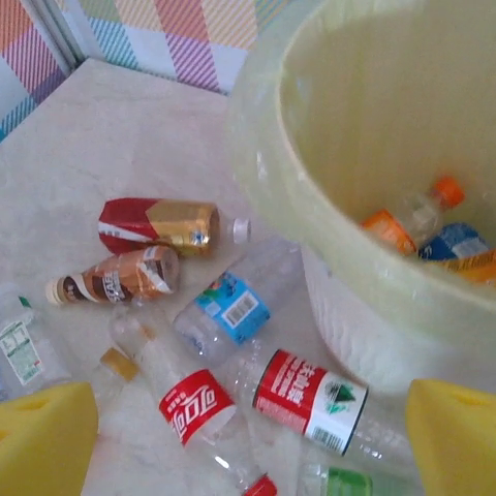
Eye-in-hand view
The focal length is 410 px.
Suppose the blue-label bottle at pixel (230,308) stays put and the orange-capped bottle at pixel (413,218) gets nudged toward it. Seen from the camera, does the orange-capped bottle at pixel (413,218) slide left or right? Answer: left
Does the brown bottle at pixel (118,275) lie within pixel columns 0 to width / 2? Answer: yes
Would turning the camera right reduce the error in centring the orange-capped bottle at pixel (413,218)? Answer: yes
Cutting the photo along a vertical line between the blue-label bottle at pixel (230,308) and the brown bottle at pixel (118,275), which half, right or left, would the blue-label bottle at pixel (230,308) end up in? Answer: right
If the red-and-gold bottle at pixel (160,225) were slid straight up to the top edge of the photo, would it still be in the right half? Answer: no
